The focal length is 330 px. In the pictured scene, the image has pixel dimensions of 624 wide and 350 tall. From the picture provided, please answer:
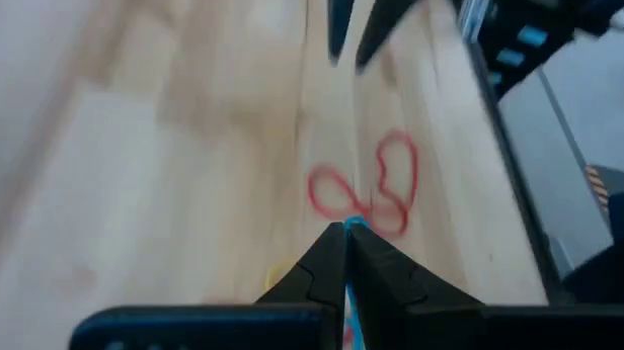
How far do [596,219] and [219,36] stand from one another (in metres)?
2.088

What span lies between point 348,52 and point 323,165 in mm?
123

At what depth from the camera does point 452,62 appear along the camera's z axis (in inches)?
12.98

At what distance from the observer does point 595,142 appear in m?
1.977

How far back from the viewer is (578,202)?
165.1cm

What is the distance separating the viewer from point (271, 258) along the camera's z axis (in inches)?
7.08

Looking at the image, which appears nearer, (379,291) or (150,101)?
(379,291)

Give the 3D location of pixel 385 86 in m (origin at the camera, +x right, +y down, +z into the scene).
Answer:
(0.062, -0.075, 0.279)

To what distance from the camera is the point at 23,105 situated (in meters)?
0.178

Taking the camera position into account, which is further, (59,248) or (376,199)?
(376,199)

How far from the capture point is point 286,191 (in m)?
0.202

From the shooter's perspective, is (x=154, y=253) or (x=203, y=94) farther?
(x=203, y=94)

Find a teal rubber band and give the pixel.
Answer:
(356,221)

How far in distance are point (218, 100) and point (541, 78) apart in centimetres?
256.9

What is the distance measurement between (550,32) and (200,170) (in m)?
0.538

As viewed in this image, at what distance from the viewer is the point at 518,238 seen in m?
0.244

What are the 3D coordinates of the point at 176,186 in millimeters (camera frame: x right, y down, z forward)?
(-75, 7, 182)

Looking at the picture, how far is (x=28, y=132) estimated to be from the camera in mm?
172
